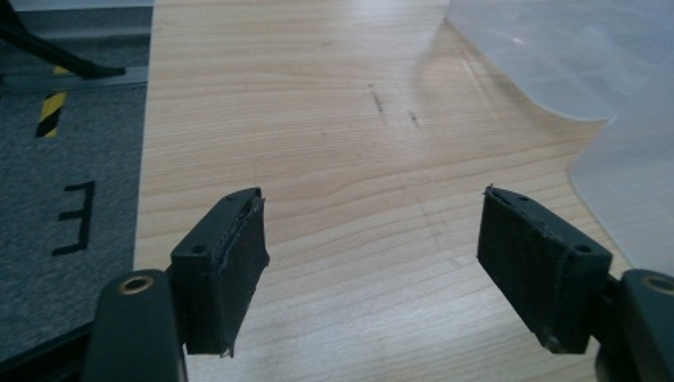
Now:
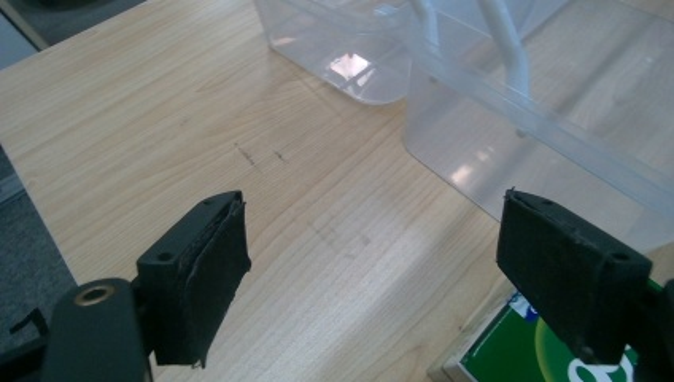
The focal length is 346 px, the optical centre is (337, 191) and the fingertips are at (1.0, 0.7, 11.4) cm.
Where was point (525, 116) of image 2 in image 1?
out of view
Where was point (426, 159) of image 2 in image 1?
[593, 205]
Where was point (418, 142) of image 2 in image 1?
[588, 181]
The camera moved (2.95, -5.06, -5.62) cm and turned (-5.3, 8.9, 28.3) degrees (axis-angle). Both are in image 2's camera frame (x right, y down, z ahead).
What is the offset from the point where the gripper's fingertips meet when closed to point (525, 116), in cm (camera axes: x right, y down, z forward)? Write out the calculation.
Same point in image 1: out of view, so can't triangulate
Estimated depth ≈ 17.2 cm
Right of the camera = (x − centre x) × depth / focal length = (525 − 337) × 17.2 / 346 = 9.3 cm
Down from the camera = (y − centre y) × depth / focal length = (116 − 191) × 17.2 / 346 = -3.7 cm
From the fingertips = (right, down, depth) − fingertips = (9.3, -3.7, 17.2) − (1.0, 0.7, 11.4) = (8.3, -4.4, 5.8) cm
Between the fingers? no
